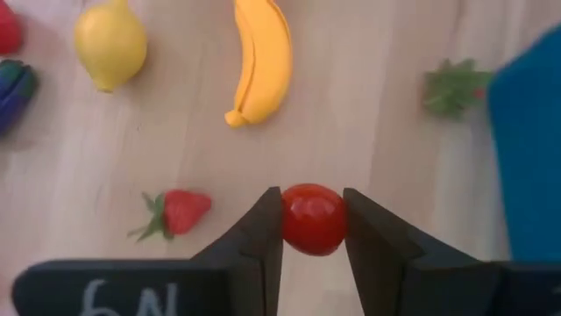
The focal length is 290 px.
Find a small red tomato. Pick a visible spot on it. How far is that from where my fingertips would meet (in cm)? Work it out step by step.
Where the fingertips would meet: at (307, 205), depth ~ 10.9 cm
Small red tomato: at (313, 219), depth ~ 9.4 cm
Ahead = object depth - fingertip depth = 9.4 - 10.9 = -1.5 cm
Right of the fingertips ~ 0.1 cm
Down from the fingertips ~ 0.2 cm
Total distance = sqrt(ahead**2 + right**2 + down**2) = sqrt((-1.5)**2 + 0.1**2 + 0.2**2) = 1.5 cm
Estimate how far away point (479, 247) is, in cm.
21.0
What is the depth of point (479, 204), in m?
0.211
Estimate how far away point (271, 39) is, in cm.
18.6
